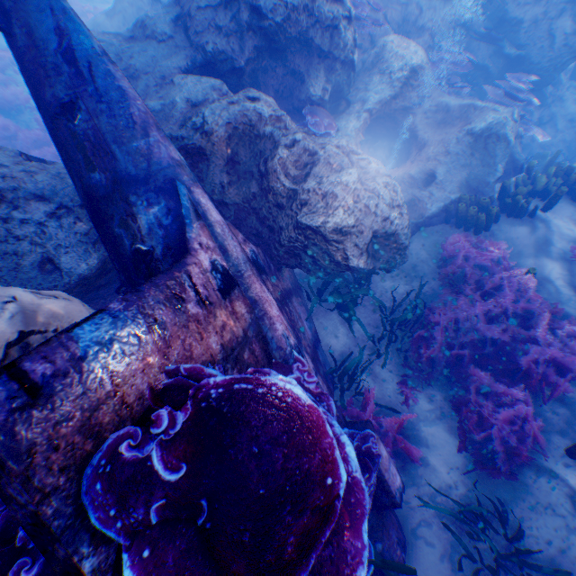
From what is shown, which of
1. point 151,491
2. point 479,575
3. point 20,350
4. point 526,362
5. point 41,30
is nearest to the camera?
point 151,491

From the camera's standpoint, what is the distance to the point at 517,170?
7371 millimetres

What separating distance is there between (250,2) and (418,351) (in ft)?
22.4

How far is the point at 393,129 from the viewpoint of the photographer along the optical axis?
7.69 metres

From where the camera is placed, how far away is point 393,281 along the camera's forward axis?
245 inches

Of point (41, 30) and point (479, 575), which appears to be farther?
point (479, 575)

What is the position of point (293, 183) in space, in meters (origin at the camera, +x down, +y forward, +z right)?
(-1.41, 3.87, 0.08)

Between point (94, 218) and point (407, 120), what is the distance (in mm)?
7525

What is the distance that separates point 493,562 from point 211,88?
26.0 ft

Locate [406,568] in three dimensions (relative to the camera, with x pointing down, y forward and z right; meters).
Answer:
(2.80, 2.88, 1.18)

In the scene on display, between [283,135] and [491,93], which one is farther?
[491,93]

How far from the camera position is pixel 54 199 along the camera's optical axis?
3.77m

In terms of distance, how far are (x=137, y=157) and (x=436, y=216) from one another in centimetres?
605

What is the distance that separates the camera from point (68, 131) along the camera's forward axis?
3293mm

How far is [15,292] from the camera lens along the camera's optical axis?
269cm

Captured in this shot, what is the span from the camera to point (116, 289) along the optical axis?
12.6 ft

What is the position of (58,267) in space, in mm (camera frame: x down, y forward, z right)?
(-259, 3689, -2934)

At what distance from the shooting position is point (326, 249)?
3867 mm

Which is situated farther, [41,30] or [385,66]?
[385,66]

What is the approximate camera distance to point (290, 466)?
1519mm

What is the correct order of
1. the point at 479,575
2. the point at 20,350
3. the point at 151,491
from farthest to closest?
the point at 479,575, the point at 20,350, the point at 151,491

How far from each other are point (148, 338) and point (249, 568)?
140 cm

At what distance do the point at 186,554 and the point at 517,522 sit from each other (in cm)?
469
